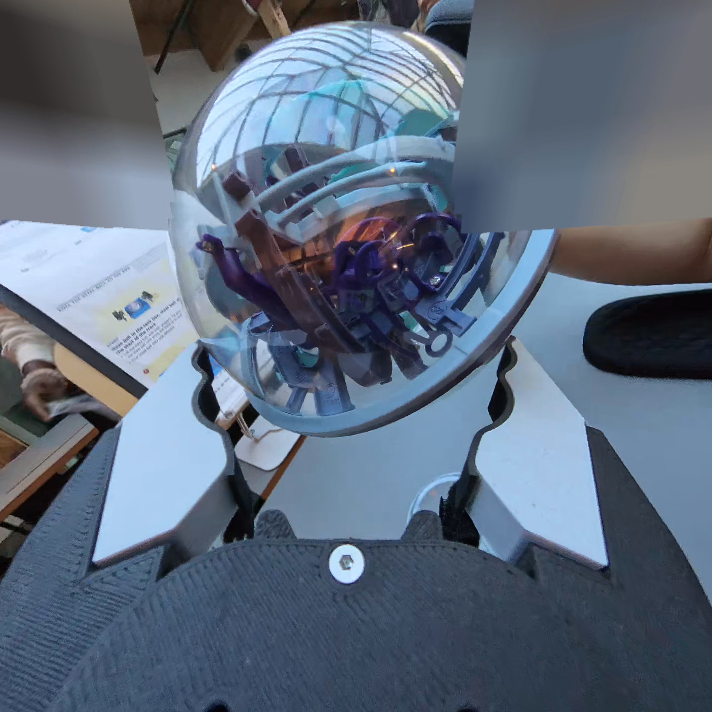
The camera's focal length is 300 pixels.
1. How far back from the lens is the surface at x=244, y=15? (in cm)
About 369.4 centimetres from the camera.
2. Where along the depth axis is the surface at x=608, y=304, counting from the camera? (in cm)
Maybe 39.6 centimetres.
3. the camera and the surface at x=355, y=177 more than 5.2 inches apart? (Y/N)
N
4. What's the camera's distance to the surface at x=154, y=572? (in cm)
Somewhere near 5.3 centimetres.
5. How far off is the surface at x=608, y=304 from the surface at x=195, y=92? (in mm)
I get 5816 millimetres.
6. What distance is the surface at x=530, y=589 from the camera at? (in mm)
Roughly 47 millimetres from the viewpoint.
